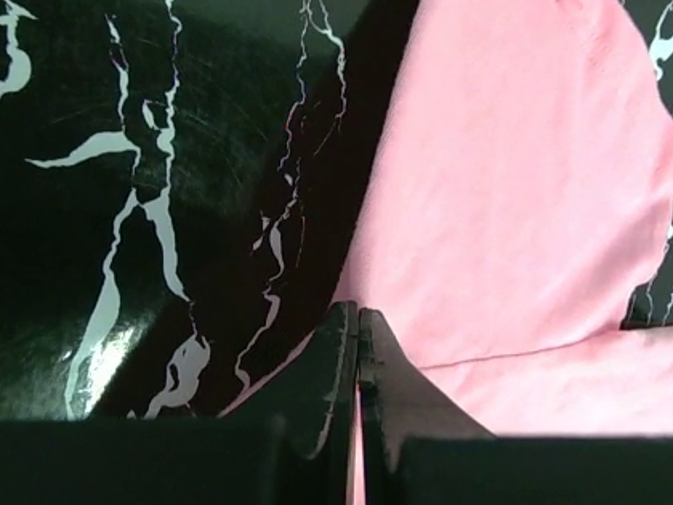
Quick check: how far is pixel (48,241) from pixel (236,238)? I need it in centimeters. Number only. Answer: 5
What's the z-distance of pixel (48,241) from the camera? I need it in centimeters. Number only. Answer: 15
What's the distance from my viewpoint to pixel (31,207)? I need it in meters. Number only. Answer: 0.14
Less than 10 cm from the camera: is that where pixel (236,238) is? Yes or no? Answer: no
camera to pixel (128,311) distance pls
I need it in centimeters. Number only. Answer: 16
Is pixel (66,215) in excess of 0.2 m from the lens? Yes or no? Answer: no
